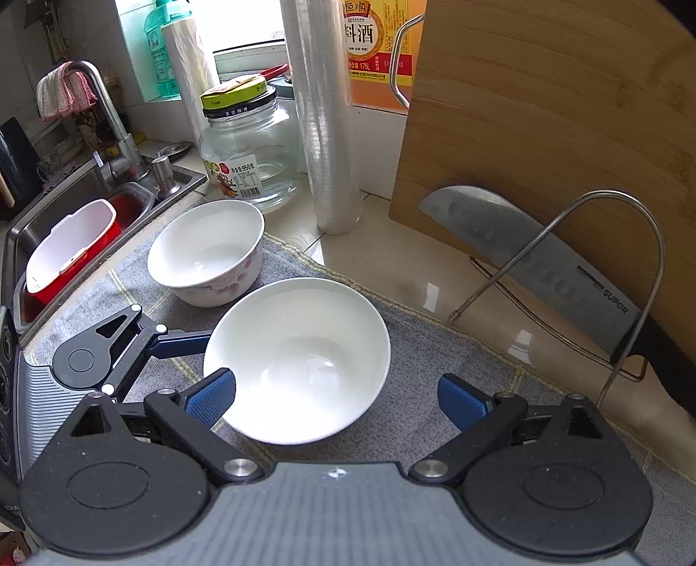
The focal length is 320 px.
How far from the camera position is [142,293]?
301mm

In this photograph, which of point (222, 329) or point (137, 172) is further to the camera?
point (137, 172)

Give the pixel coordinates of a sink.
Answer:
(52, 218)

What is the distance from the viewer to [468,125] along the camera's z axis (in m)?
0.175

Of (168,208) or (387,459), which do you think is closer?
(387,459)

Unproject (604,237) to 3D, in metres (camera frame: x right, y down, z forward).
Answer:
(0.159, -0.037, 0.142)

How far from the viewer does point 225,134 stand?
294 millimetres

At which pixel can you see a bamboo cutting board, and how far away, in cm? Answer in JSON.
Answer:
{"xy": [566, 131], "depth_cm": 13.6}

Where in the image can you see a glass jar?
(252, 157)

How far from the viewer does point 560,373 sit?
20.5cm

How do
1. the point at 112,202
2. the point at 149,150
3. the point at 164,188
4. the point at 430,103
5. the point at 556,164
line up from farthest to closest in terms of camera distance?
1. the point at 149,150
2. the point at 112,202
3. the point at 164,188
4. the point at 430,103
5. the point at 556,164

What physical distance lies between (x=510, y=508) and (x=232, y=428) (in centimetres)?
20.8

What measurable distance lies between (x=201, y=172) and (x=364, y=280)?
13.94 inches

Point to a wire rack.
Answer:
(631,270)

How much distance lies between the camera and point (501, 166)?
174 millimetres

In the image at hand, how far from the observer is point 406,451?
189mm

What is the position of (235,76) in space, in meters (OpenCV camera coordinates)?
(-0.194, -0.424, 0.491)

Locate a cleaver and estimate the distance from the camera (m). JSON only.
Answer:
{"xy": [544, 261], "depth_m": 0.174}

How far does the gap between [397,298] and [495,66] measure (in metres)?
0.195

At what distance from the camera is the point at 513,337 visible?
0.758 feet

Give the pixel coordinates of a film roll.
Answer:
(326, 131)

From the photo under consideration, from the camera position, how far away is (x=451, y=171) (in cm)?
19.9

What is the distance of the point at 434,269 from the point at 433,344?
0.264 ft
